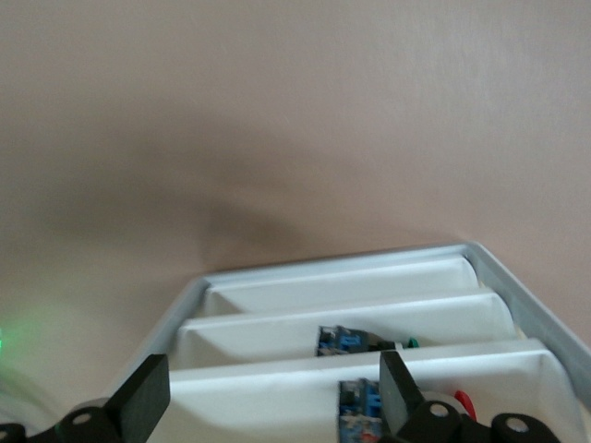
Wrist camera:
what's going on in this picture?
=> a black gripper is in front of a grey-framed unit with white compartments, two of which have small blue and dark electronic-looking parts in them, against a plain beige surface.
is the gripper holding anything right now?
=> nothing that can be seen
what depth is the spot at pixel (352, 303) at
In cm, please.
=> 28.3 centimetres
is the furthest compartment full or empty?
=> it looks empty
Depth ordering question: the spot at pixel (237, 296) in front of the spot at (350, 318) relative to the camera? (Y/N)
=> N
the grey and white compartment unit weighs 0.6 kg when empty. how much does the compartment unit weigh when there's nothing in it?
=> it weighs 0.6 kg when empty.
